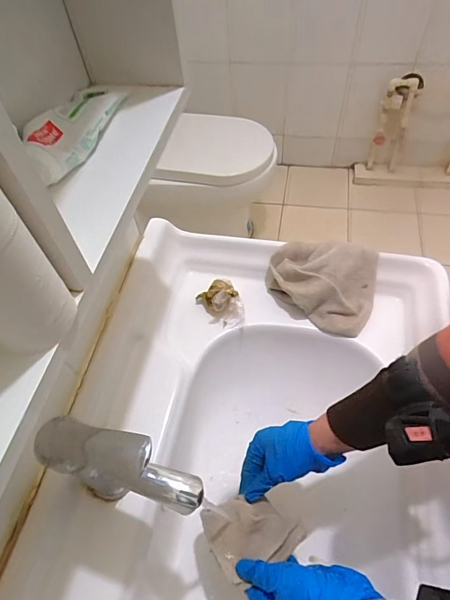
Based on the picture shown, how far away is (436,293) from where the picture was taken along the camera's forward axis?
2.010 ft

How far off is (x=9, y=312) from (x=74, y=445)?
15.7cm

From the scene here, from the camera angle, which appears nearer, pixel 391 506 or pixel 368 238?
pixel 391 506

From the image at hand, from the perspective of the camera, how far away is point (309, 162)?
2.08m

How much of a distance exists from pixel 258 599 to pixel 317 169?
6.579ft

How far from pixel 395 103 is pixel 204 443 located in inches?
66.78

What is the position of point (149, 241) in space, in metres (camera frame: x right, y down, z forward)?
(-0.123, -0.094, 0.630)

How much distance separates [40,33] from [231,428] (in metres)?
0.56

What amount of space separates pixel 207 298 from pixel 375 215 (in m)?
1.57

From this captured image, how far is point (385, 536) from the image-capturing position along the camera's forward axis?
51.0 centimetres

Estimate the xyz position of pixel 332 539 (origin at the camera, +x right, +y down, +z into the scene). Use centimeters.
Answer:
(14.6, 32.4, 52.2)

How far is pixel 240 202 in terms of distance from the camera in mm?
1508

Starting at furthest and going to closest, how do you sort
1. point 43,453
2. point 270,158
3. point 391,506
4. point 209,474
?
point 270,158 > point 209,474 > point 391,506 > point 43,453

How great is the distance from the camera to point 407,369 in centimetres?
37.5

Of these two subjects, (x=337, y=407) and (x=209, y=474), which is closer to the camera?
(x=337, y=407)

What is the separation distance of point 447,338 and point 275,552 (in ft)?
1.01

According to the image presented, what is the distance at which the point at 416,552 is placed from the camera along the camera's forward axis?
42.8 cm

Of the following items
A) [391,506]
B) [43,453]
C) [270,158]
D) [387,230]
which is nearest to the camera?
[43,453]

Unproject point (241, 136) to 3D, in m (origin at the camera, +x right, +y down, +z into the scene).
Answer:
(0.062, -0.616, 1.466)

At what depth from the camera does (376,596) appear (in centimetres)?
34.7

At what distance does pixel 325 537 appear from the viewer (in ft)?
1.72

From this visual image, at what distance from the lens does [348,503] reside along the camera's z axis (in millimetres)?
536

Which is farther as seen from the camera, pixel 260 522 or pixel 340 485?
pixel 340 485
